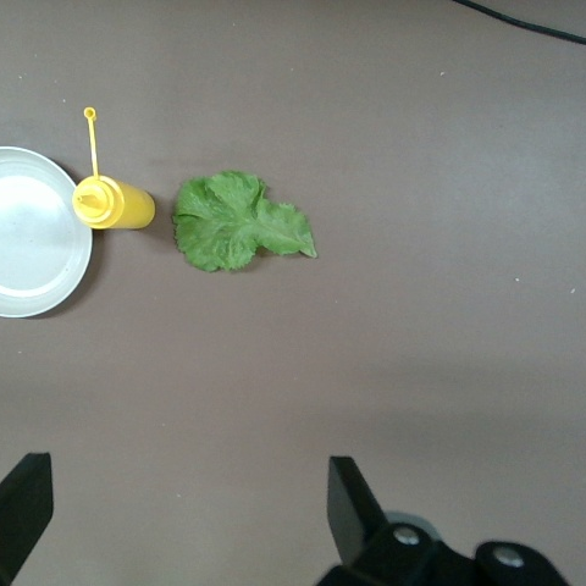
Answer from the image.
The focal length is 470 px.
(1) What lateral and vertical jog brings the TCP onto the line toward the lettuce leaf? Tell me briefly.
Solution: I'd say 0.016 metres to the right and 0.102 metres up.
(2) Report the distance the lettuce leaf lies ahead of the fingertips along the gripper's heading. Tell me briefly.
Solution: About 0.397 metres.
